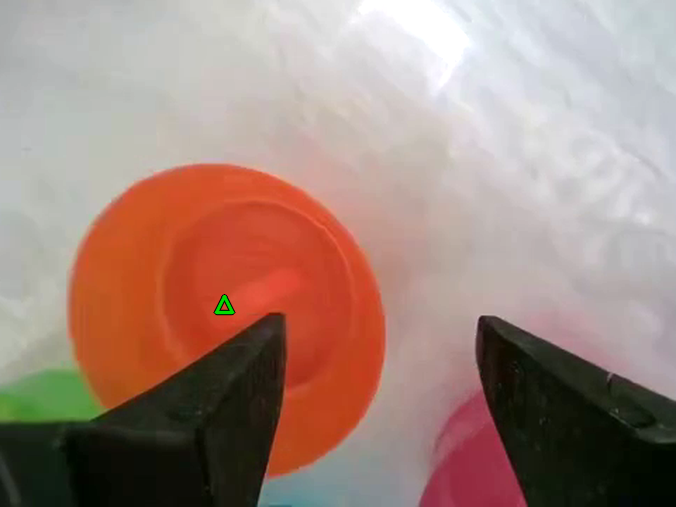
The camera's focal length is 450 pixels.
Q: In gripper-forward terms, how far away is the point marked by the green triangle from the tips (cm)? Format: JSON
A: {"answer_cm": 10.0}
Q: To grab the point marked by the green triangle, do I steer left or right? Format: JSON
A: {"answer": "left"}
